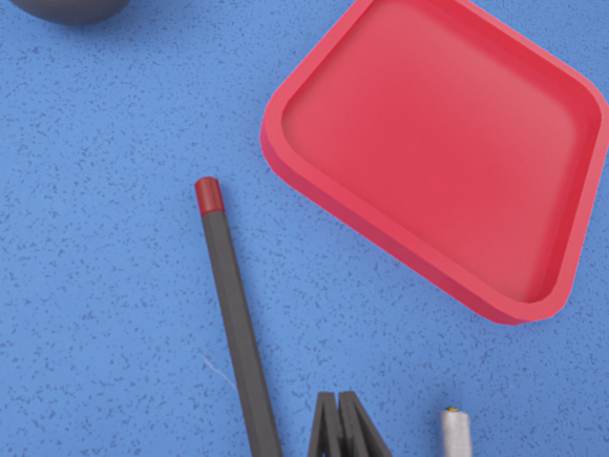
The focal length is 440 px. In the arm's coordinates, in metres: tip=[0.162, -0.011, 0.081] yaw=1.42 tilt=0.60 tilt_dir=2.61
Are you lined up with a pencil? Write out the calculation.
Pencil: pixel (237, 323)
Where the gripper would land if lowered vertically: (292, 414)
Offset right in the picture ≈ -0.019 m
Offset up in the picture ≈ 0.026 m
Picture right, in the arm's axes = (cos(yaw), sin(yaw)) = (cos(1.42), sin(1.42)) = (0.150, 0.989)
Picture up, in the arm's axes = (-sin(yaw), cos(yaw)) = (-0.989, 0.150)
Move = offset right * picture right + offset up * picture up = -0.019 * (0.150, 0.989) + 0.026 * (-0.989, 0.150) = (-0.029, -0.015) m
Target = tip + move = (0.162, -0.011) + (-0.029, -0.015) = (0.133, -0.026) m
Distance to move = sqrt((-0.029)^2 + (-0.015)^2) = 0.033 m
Lined up (within 0.02 m)? 0.033 >= 0.02, so no
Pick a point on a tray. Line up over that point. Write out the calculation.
Tray: pixel (446, 145)
Where the gripper would land if lowered vertically: (292, 414)
Offset right in the picture ≈ 0.071 m
Offset up in the picture ≈ 0.106 m
Picture right, in the arm's axes = (cos(yaw), sin(yaw)) = (cos(1.42), sin(1.42)) = (0.150, 0.989)
Picture up, in the arm's axes = (-sin(yaw), cos(yaw)) = (-0.989, 0.150)
Move = offset right * picture right + offset up * picture up = 0.071 * (0.150, 0.989) + 0.106 * (-0.989, 0.150) = (-0.094, 0.086) m
Target = tip + move = (0.162, -0.011) + (-0.094, 0.086) = (0.068, 0.075) m
Distance to move = sqrt((-0.094)^2 + 0.086^2) = 0.127 m
Lined up before moving (within 0.02 m)? 0.127 >= 0.02, so no
